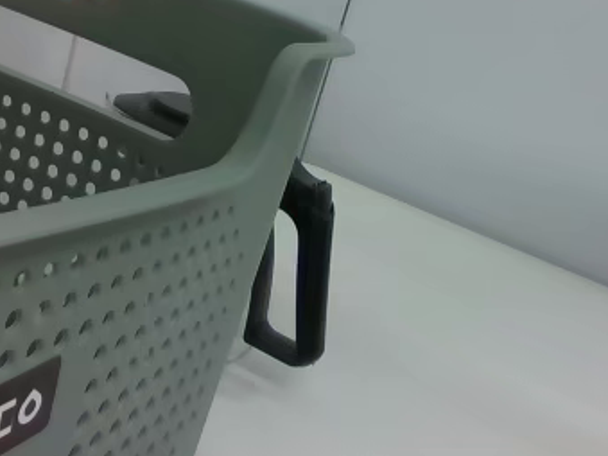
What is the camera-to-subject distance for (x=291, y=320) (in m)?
0.623

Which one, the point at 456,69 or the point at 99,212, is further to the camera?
the point at 456,69

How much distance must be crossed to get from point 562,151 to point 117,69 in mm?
406

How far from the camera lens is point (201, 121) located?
0.419 meters

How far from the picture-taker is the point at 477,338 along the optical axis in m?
0.713

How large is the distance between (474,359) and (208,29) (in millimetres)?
338

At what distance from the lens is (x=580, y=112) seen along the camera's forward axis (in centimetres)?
92.1

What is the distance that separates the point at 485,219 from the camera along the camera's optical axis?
971mm

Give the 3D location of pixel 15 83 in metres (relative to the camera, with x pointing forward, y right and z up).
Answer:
(0.458, -0.122, 0.061)

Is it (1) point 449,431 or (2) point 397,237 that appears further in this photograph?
(2) point 397,237

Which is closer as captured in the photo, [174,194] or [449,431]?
[174,194]

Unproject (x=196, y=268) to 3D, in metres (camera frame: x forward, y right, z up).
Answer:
(0.327, -0.032, -0.012)

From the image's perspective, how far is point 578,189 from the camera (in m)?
0.932

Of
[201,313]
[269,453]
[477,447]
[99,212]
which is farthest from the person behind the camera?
[477,447]

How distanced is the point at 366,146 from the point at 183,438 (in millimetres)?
655

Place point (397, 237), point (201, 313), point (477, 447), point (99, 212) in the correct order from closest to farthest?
point (99, 212), point (201, 313), point (477, 447), point (397, 237)

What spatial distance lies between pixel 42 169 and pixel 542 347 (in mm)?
400

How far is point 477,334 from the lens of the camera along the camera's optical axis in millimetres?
720

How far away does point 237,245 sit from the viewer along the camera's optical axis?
1.158 feet

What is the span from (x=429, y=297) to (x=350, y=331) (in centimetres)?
12.0

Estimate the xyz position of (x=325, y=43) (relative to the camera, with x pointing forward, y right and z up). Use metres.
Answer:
(0.347, 0.007, 0.059)

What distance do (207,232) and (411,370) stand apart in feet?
1.081

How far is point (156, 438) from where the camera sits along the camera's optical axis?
354mm
